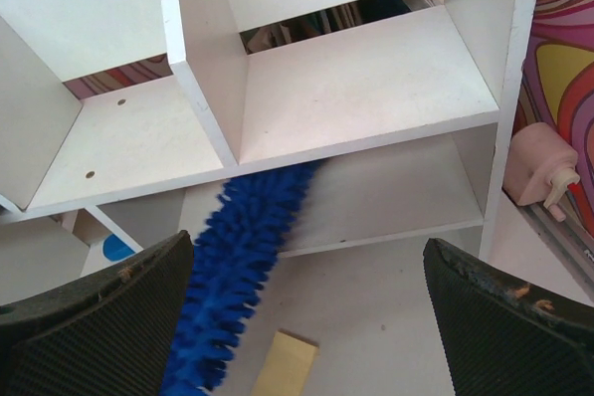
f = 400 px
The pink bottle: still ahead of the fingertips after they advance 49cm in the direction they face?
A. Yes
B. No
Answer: B
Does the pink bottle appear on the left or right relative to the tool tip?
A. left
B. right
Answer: B
